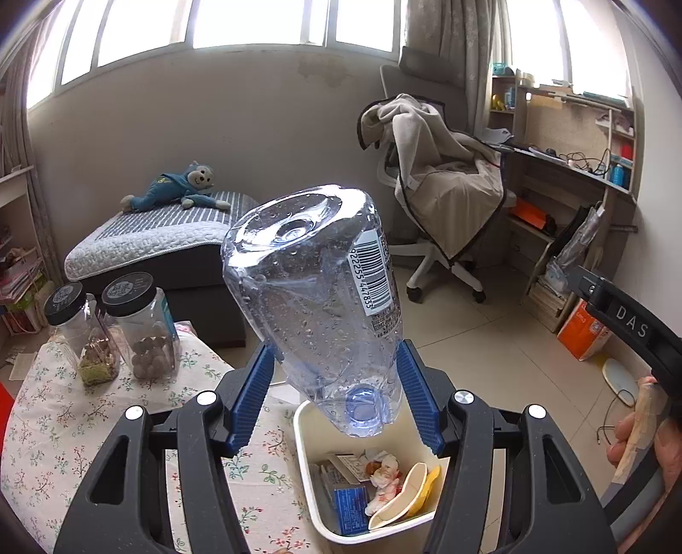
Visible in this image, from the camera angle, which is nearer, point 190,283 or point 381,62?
point 190,283

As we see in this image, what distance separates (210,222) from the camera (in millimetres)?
603

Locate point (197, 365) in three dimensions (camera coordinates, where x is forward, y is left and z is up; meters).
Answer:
(0.386, 0.234, -0.140)

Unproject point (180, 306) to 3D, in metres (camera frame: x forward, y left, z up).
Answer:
(0.613, 0.412, -0.063)

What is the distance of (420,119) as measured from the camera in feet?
2.348

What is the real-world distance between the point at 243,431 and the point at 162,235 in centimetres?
63.0

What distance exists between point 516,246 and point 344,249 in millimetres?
1737

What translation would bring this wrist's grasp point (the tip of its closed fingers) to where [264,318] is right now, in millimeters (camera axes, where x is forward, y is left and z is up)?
(-45, 24, 23)

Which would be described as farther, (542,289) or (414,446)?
(542,289)

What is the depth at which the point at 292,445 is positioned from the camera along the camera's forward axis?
1.032ft

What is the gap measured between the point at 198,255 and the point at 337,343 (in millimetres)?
562

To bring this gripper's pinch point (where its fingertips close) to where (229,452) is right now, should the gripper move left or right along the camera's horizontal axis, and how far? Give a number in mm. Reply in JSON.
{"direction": "left", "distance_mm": 30}

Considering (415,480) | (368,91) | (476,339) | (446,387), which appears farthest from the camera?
(368,91)

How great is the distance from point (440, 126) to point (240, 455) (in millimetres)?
1050

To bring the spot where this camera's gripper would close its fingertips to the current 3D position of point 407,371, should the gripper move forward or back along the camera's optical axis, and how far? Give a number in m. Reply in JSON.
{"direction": "back", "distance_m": 0.031}

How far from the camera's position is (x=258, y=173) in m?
1.062

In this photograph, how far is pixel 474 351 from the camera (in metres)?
0.802

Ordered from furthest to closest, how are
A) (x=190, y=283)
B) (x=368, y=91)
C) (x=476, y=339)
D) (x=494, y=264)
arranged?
1. (x=494, y=264)
2. (x=368, y=91)
3. (x=476, y=339)
4. (x=190, y=283)

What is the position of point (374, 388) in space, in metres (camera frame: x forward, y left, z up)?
(0.122, -0.019, -0.052)

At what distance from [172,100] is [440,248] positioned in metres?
1.218

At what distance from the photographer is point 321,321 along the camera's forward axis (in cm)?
8.6

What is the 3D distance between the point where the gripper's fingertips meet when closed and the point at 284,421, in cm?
28.3

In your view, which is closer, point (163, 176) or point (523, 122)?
point (163, 176)

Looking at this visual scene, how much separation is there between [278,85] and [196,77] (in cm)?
37.2

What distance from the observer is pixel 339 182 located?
4.003ft

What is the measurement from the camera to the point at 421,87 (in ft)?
3.105

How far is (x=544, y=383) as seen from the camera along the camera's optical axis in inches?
25.45
